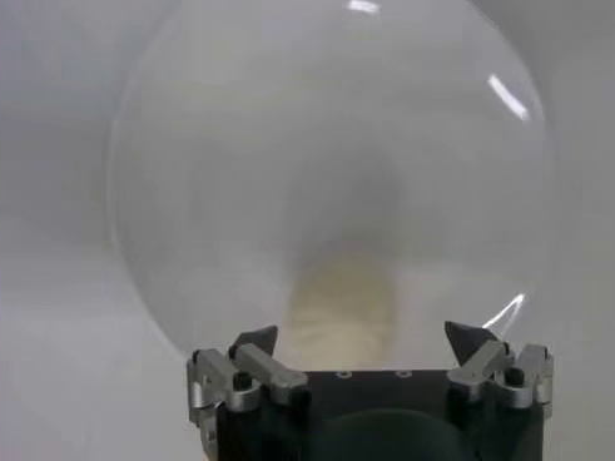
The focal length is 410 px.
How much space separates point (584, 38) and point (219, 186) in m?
0.319

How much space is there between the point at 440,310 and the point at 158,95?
0.816 feet

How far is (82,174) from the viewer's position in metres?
0.279

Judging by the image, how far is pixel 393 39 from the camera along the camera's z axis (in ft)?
0.951

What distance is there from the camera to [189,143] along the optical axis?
0.279m

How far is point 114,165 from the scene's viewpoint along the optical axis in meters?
0.271

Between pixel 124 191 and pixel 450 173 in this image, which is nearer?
pixel 124 191

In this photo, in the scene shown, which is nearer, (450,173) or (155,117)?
(155,117)

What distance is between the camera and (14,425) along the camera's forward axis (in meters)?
0.280

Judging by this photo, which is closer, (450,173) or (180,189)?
(180,189)

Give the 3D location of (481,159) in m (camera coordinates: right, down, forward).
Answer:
(0.134, -0.055, 0.308)

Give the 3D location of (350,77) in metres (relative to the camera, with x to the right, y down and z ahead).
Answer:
(0.031, -0.108, 0.292)

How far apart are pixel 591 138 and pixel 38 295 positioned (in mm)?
434

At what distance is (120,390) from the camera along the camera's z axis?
288 mm

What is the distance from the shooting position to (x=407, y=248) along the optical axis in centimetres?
30.9

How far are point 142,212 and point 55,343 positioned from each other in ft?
0.339

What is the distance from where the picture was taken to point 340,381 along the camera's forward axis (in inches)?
6.27

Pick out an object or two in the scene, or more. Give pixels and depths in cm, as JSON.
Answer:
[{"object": "baozi", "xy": [345, 295], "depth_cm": 30.4}]
